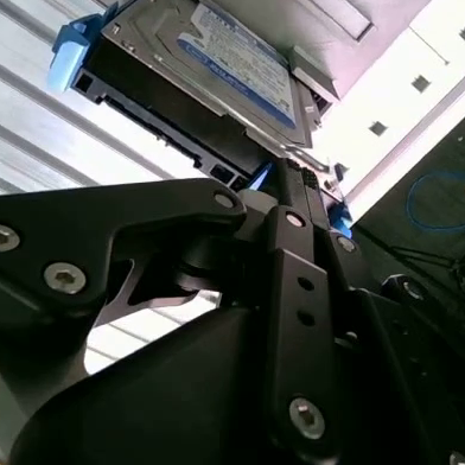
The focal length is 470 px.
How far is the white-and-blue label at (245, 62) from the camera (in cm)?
21.4
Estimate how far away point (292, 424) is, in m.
0.064
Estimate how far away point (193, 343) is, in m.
0.076
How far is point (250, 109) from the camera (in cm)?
17.4
